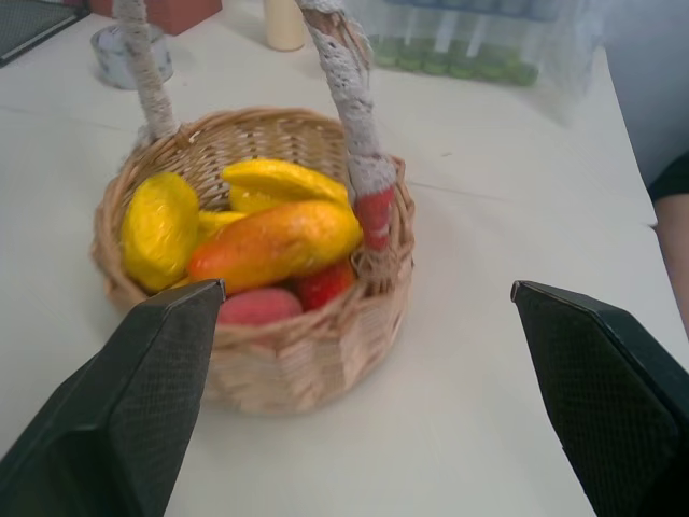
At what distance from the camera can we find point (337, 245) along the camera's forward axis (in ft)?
0.815

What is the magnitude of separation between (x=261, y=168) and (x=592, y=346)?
0.251m

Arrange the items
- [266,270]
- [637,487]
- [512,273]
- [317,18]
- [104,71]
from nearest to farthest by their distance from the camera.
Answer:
1. [637,487]
2. [317,18]
3. [266,270]
4. [512,273]
5. [104,71]

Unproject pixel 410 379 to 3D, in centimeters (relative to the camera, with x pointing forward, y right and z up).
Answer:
(27.5, 4.6, -7.9)

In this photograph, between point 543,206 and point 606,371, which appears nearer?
point 606,371

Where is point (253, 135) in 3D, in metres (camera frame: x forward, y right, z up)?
(0.331, -0.067, 0.096)

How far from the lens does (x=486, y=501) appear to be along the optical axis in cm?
23.0

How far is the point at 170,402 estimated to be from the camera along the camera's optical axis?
0.071m

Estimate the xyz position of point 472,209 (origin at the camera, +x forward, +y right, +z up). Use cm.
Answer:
(39.8, 12.4, 4.6)

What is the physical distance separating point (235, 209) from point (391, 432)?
0.604ft

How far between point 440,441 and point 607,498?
19.8 centimetres

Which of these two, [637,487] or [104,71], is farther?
[104,71]

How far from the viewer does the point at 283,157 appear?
0.342 metres

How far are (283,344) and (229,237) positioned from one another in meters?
0.088

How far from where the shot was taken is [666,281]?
0.350 meters

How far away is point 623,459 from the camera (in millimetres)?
63

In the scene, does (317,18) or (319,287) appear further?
(319,287)

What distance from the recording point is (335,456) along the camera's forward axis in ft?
0.808

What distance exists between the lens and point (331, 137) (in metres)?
0.324

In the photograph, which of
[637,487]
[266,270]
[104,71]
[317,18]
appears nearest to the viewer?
[637,487]

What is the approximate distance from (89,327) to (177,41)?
485 millimetres

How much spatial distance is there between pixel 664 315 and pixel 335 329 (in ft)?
0.916

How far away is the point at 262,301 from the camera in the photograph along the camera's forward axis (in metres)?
0.243
